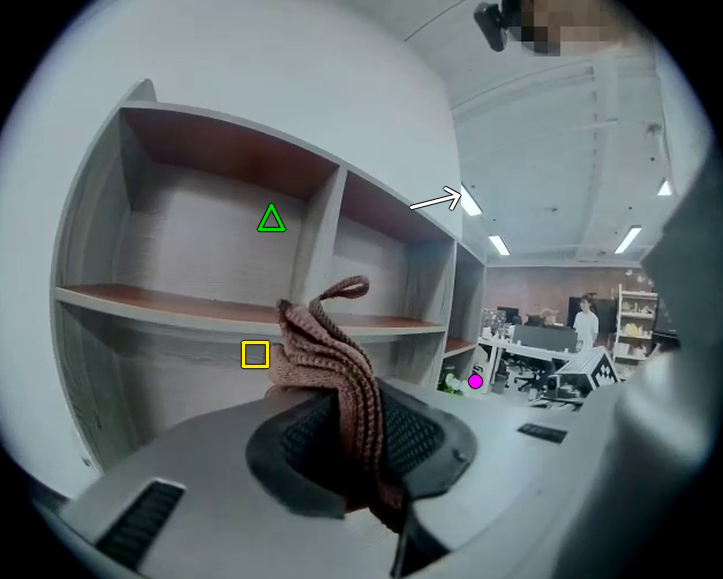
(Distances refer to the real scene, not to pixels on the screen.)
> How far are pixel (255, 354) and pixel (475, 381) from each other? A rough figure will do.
Straight-line distance, pixel (255, 354) to pixel (475, 381): 129 inches.
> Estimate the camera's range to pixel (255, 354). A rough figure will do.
The camera sees pixel (255, 354) at a depth of 11 inches.
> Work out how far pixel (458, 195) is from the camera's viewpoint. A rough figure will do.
In camera coordinates, pixel (458, 195) has a depth of 26 inches.
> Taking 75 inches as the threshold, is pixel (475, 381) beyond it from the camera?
Yes.
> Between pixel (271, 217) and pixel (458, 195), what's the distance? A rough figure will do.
A straight line from pixel (271, 217) to pixel (458, 195) would be 30 inches long.
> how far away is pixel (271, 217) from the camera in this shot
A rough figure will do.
From the viewpoint of this photo, pixel (271, 217) is 11 inches away.
